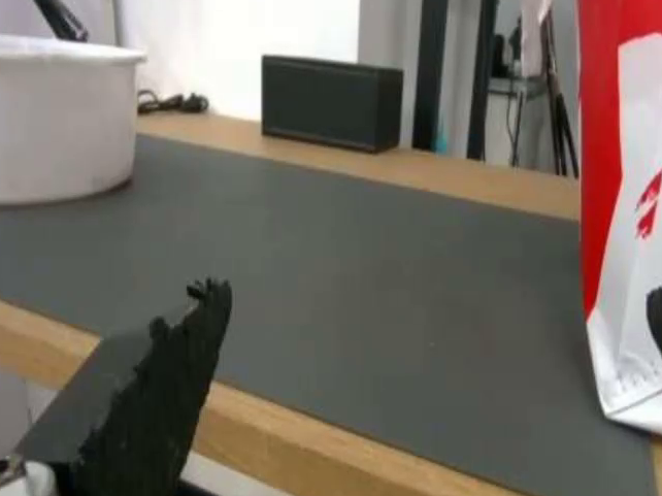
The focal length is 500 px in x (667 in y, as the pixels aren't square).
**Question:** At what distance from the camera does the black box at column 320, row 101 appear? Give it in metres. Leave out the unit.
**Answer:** 0.784

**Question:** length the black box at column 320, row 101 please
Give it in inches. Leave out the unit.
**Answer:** 8.8

